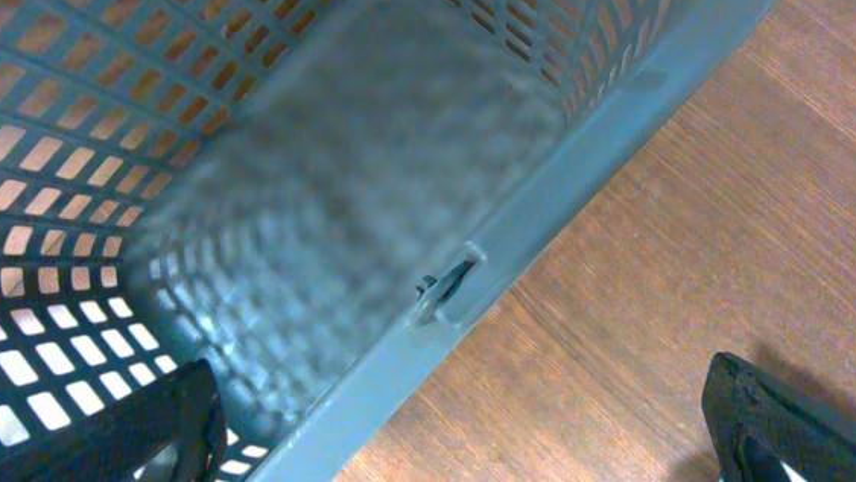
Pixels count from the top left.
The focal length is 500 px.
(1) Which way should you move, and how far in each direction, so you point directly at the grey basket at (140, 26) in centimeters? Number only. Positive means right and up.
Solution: (-19.1, 4.2)
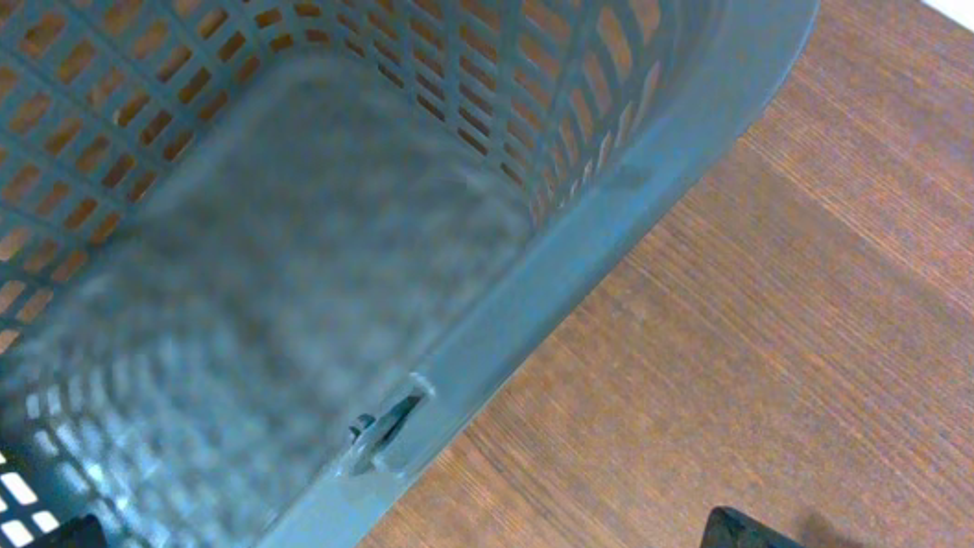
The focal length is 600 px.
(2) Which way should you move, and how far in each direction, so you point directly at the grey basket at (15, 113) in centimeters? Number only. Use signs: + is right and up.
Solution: (-20.5, 4.0)
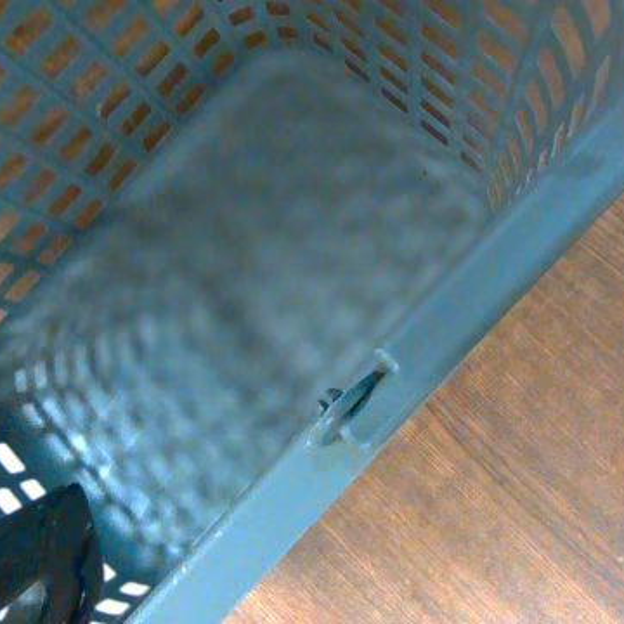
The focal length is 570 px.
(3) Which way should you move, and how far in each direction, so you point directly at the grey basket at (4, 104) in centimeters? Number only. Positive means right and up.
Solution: (-19.3, 4.2)
